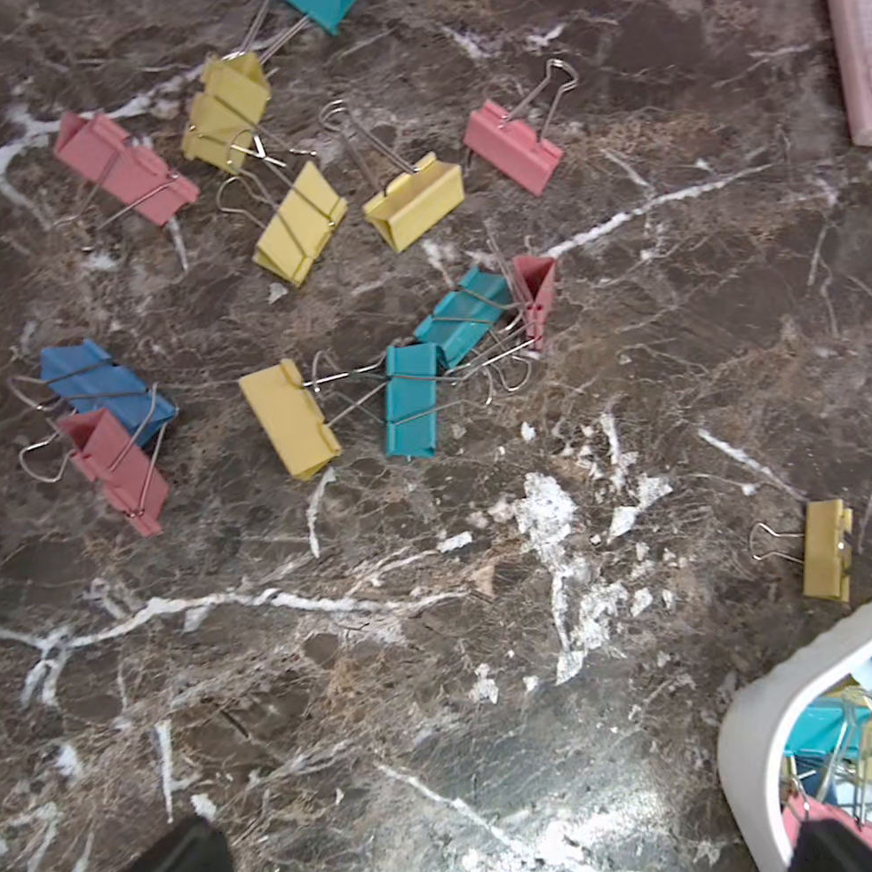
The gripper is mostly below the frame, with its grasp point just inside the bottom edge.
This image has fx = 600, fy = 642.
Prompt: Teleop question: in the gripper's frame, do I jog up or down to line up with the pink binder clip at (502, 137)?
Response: Shift up.

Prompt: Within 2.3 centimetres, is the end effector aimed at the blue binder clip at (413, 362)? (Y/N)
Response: N

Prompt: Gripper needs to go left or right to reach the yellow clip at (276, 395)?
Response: The answer is left.

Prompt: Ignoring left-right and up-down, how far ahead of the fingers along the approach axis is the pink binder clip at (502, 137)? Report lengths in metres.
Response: Around 0.314 metres forward.

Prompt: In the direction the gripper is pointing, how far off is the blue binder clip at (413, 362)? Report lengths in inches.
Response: About 9.4 inches along the axis.

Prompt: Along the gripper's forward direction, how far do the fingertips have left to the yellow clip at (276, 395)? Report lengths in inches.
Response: 8.4 inches.

